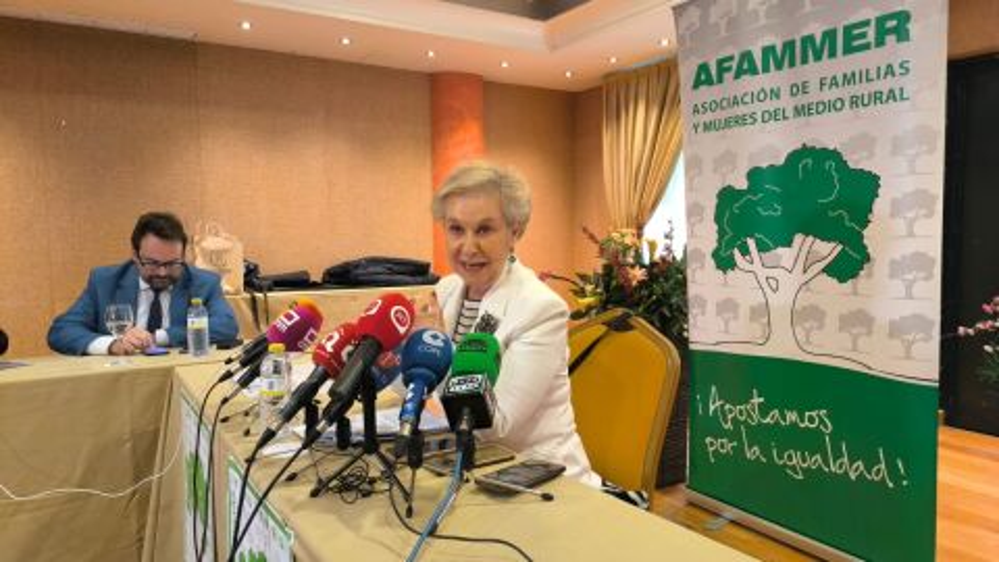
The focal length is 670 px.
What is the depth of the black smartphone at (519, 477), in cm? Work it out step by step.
Edges: (480, 486), (563, 466)
Real size parallel to the image plane ≈ 13.1 cm
Apparent size = √((563 − 480)² + (486 − 466)²) = 85 px
Depth = focal length × real size ÷ apparent size = 670 × 13.1 ÷ 85 = 103.3 cm
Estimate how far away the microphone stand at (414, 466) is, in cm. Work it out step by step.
Edges: (412, 431), (412, 517)
Real size parallel to the image plane ≈ 10.8 cm
Apparent size = 517 − 431 = 86 px
Depth = focal length × real size ÷ apparent size = 670 × 10.8 ÷ 86 = 84.1 cm
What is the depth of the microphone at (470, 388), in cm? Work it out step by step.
Edges: (466, 333), (454, 432)
Real size parallel to the image plane ≈ 13.1 cm
Apparent size = √((466 − 454)² + (432 − 333)²) = 100 px
Depth = focal length × real size ÷ apparent size = 670 × 13.1 ÷ 100 = 87.8 cm
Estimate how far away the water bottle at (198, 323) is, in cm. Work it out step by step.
Edges: (196, 297), (199, 356)
Real size parallel to the image plane ≈ 19.6 cm
Apparent size = √((199 − 196)² + (356 − 297)²) = 59 px
Depth = focal length × real size ÷ apparent size = 670 × 19.6 ÷ 59 = 222.6 cm
